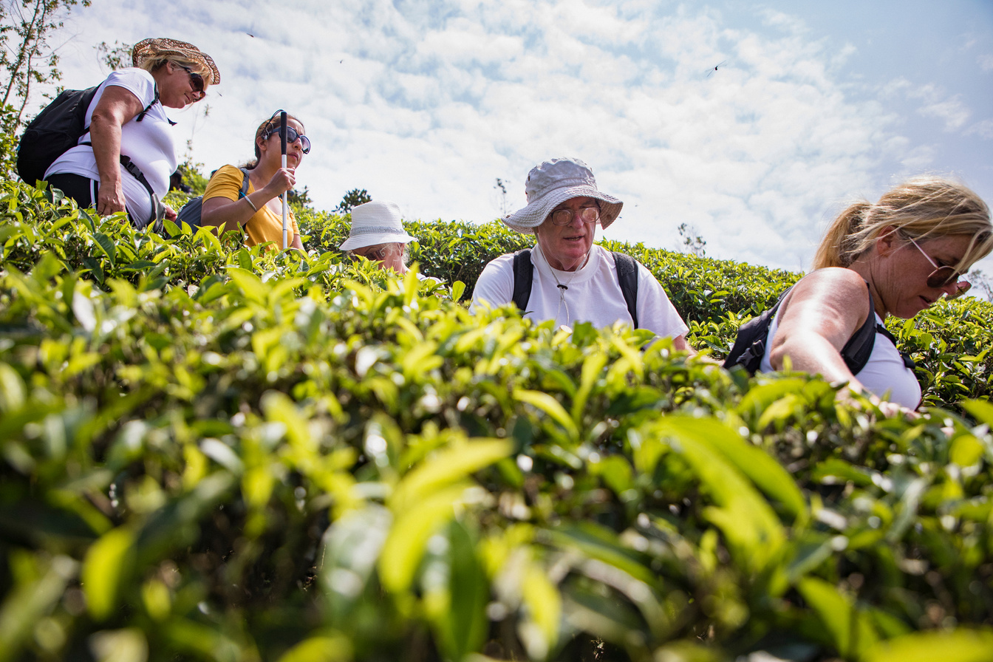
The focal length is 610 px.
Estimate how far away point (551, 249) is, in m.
1.799
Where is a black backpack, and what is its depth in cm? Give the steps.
Location: (849, 352)
Edge pixels: (734, 344), (895, 340)
Apparent span = sqrt((895 - 734)**2 + (344 - 340)**2) = 161 px
Real span ~ 36.0 cm
Depth = focal length * real span / apparent span = 610 * 36.0 / 161 = 136.4 cm
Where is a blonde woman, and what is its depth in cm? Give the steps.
Location: (881, 282)
Edge pixels: (802, 369), (966, 188)
Apparent span = sqrt((966 - 802)**2 + (369 - 188)**2) = 244 px
Real span ~ 56.3 cm
Depth = focal length * real span / apparent span = 610 * 56.3 / 244 = 140.8 cm
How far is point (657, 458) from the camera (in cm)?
65.9
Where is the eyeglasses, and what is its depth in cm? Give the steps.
Location: (943, 276)
Edge pixels: (906, 237), (963, 294)
Apparent span = sqrt((963 - 906)**2 + (294 - 237)**2) = 81 px
Real span ~ 18.4 cm
Depth = focal length * real span / apparent span = 610 * 18.4 / 81 = 138.6 cm
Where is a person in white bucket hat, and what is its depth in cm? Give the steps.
Location: (574, 260)
Edge pixels: (519, 210), (691, 352)
Apparent span = sqrt((691 - 519)**2 + (352 - 210)**2) = 223 px
Real span ~ 65.8 cm
Depth = focal length * real span / apparent span = 610 * 65.8 / 223 = 180.0 cm
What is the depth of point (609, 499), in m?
0.655
